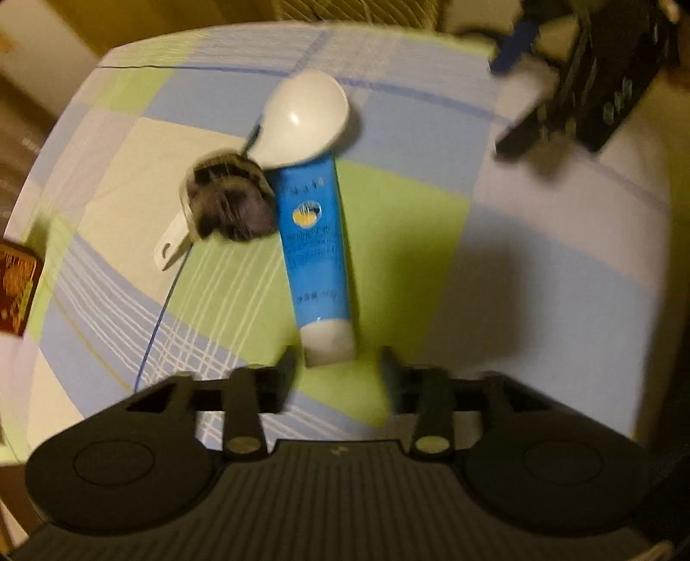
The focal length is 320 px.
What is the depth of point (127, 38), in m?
0.390
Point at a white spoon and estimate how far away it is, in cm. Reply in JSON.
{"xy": [305, 111], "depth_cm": 19.5}
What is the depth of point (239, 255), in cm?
20.5
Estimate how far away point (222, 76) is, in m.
0.262
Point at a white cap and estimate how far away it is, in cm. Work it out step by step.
Position in the image: (329, 339)
Endpoints: (302, 345), (354, 337)
Apparent span = sqrt((354 - 302)^2 + (345 - 337)^2) = 53 px
Actual span ≈ 2.6 cm
Depth = focal length * actual span / apparent span = 320 * 2.6 / 53 = 15.7 cm
